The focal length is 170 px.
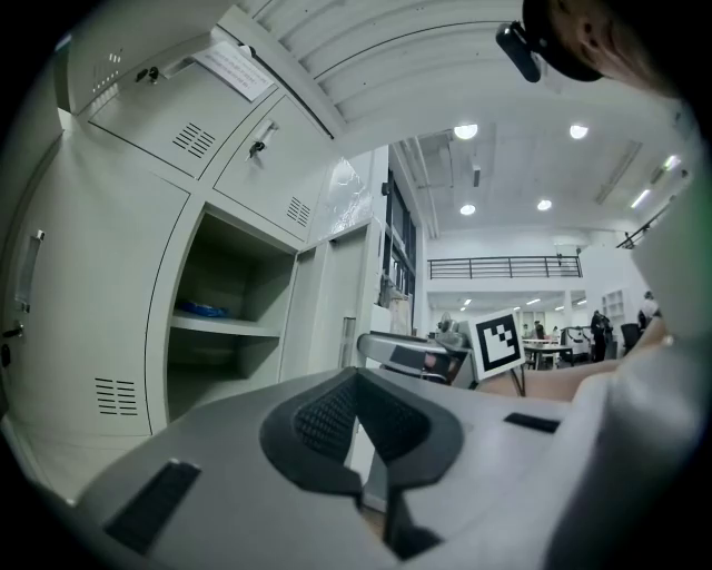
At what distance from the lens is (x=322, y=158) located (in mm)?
489

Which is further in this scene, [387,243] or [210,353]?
[387,243]

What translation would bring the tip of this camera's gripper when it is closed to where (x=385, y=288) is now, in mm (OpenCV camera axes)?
(371, -16, 1954)

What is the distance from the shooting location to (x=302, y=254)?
16.88 inches

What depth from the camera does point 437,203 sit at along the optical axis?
4.814 metres

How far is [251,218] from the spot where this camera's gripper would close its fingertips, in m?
0.356

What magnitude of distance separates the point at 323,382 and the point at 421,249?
5800mm

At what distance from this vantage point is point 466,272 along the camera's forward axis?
5175 mm

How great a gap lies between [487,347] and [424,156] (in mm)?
5068

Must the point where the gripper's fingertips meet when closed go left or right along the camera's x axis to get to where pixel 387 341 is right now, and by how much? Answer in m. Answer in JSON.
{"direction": "right", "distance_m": 0.030}

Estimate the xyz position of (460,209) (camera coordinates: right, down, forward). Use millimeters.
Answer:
(3512, -2546, 4829)

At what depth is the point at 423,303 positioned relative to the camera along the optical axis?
16.324 ft

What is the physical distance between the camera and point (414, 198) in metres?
4.311

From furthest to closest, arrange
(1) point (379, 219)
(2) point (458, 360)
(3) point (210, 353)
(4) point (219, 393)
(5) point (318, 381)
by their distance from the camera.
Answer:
(1) point (379, 219) > (3) point (210, 353) > (4) point (219, 393) > (2) point (458, 360) > (5) point (318, 381)

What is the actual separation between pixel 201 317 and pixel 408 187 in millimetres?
4881

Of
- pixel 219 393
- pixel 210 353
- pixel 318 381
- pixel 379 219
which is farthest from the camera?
pixel 379 219

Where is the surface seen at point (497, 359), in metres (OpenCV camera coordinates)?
(0.150, 0.077, 0.137)

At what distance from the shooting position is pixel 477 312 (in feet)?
17.916

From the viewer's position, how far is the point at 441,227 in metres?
5.824

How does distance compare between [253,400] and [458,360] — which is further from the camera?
[458,360]

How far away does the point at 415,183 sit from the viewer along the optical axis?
4.123 metres

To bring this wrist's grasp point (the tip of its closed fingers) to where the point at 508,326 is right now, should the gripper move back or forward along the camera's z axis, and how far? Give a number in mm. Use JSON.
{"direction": "forward", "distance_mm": 34}

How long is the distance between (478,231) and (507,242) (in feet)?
3.646

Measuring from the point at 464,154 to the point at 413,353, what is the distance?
518.7cm

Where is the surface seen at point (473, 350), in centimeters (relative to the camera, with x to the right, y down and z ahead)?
(12.1, 6.6, 14.6)

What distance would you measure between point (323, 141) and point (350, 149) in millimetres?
1045

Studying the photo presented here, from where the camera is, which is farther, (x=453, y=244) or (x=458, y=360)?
(x=453, y=244)
